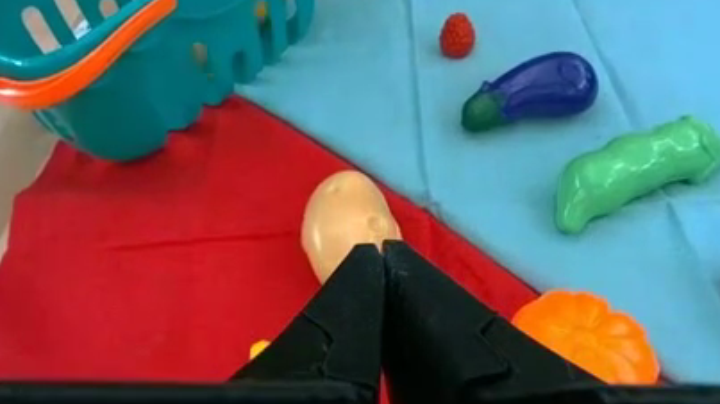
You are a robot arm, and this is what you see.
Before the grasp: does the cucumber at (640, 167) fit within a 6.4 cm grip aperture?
yes

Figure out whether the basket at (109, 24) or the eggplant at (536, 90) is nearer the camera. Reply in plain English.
Comparing the eggplant at (536, 90) with the basket at (109, 24), the nearer to the camera is the basket.

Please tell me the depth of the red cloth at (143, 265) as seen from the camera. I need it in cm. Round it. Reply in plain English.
The red cloth at (143, 265) lies at roughly 28 cm from the camera.

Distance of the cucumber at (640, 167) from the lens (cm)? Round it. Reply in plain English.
Measured from the camera, the cucumber at (640, 167) is 26 cm away.

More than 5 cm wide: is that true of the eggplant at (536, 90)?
no

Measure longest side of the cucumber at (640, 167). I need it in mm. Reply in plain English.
Judging from the image, the cucumber at (640, 167) is about 83 mm long.

